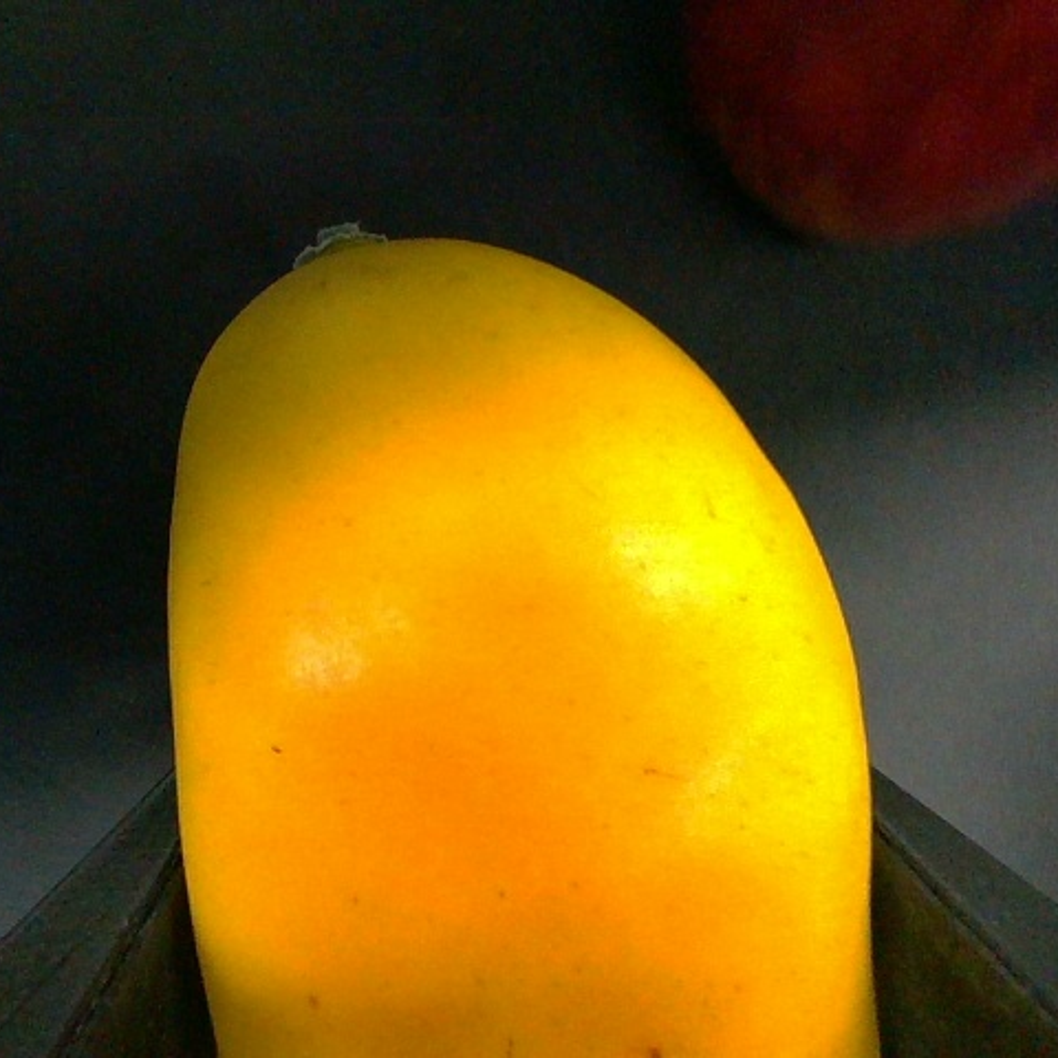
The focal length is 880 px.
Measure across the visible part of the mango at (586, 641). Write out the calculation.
Actual size ≈ 5.7 cm
Opposite edges: (170, 641), (851, 641)
Size in pixels = 851 - 170 = 681 px
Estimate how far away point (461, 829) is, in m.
0.06
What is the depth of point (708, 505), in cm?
6.8
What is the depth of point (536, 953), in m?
0.06
